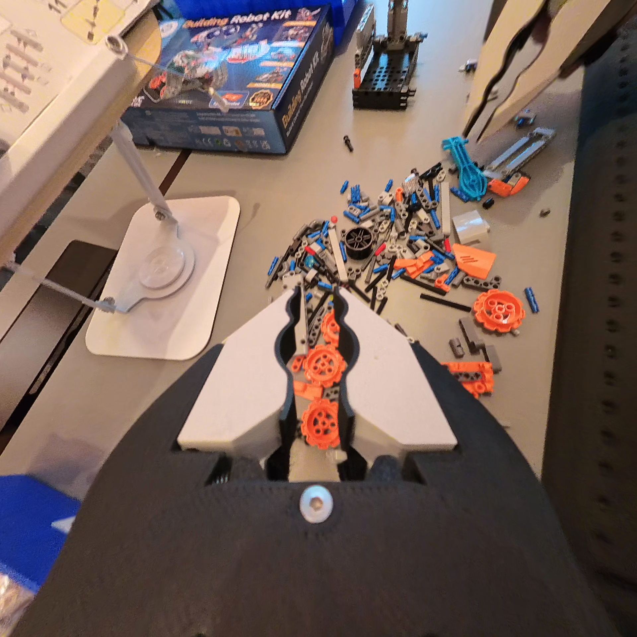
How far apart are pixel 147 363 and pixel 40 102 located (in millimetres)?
230

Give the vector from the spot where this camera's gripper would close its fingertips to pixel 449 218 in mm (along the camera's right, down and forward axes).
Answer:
(138, -90, 130)

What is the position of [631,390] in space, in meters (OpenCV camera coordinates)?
(0.226, 0.052, 0.193)

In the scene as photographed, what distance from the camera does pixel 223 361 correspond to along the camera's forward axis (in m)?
0.087

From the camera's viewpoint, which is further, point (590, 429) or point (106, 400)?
point (106, 400)

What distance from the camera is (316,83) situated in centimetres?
40.0

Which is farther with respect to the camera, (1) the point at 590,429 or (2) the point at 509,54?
(2) the point at 509,54

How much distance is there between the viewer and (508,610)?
38mm

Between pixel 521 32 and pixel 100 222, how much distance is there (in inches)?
20.86

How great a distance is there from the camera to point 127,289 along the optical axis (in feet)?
1.092

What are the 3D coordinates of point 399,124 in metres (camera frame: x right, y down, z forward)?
(0.108, -0.258, 0.354)

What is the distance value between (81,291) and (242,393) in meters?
0.415

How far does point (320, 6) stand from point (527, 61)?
0.966ft

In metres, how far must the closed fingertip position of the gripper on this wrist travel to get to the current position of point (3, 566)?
0.240

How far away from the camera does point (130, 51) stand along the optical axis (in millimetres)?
214

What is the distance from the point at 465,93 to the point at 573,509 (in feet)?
1.504

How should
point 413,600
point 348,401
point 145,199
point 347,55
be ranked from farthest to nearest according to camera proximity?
point 347,55
point 145,199
point 348,401
point 413,600

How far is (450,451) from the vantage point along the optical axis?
62 mm

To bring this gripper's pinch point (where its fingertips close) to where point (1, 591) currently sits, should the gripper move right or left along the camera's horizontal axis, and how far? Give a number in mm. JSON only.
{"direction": "left", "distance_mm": 245}

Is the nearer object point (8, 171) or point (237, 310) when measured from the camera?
point (8, 171)

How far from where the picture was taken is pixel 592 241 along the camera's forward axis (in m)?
0.238

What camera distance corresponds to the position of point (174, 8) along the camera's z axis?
776 millimetres

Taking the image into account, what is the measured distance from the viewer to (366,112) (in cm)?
37.4

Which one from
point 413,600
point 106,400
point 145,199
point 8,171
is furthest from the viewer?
point 145,199

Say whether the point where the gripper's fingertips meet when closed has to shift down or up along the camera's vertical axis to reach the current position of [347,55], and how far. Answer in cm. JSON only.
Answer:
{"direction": "up", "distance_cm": 40.5}

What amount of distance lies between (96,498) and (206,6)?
0.674 metres

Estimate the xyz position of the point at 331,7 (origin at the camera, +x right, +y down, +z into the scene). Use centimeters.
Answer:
(1.9, -45.1, 38.7)
